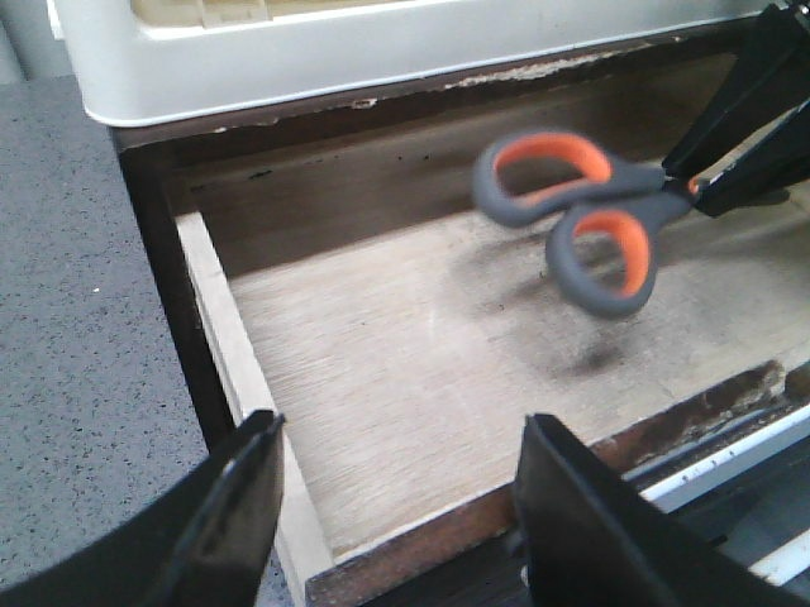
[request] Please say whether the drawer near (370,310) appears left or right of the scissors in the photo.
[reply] Left.
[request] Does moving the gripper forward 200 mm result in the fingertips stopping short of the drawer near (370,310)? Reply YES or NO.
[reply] NO.
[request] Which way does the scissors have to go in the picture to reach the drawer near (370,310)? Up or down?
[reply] Down.
